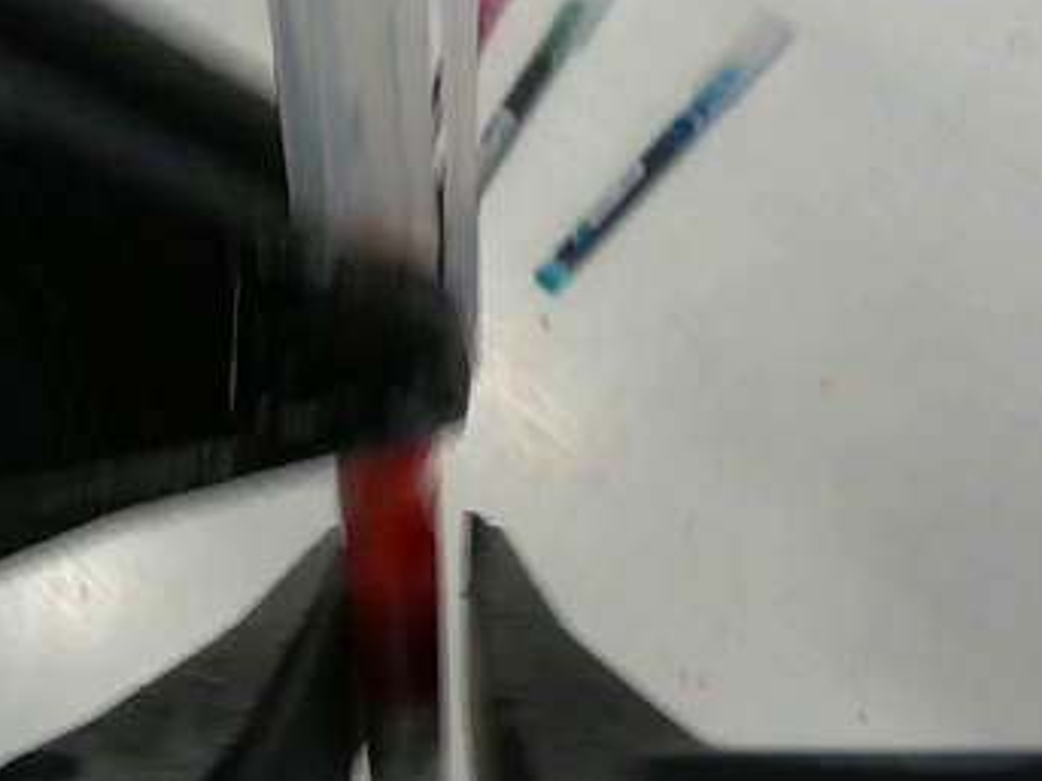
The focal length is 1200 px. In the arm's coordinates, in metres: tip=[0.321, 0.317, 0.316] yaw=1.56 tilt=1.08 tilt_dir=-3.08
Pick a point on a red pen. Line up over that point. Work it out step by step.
Red pen: pixel (399, 697)
Spot straight below the gripper: (411, 551)
Error right in the picture ≈ 0.003 m
Error up in the picture ≈ -0.017 m
Picture right, in the arm's axes = (cos(yaw), sin(yaw)) = (cos(1.56), sin(1.56)) = (0.011, 1.000)
Picture up, in the arm's axes = (-sin(yaw), cos(yaw)) = (-1.000, 0.011)
Move = error right × picture right + error up × picture up = 0.003 × (0.011, 1.000) + (-0.017) × (-1.000, 0.011) = (0.017, 0.003) m
Target = tip + move = (0.321, 0.317) + (0.017, 0.003) = (0.338, 0.320) m
Distance to move = √(0.017² + 0.003²) = 0.017 m
Already lined up (within 0.02 m)? 0.017 < 0.02, so yes
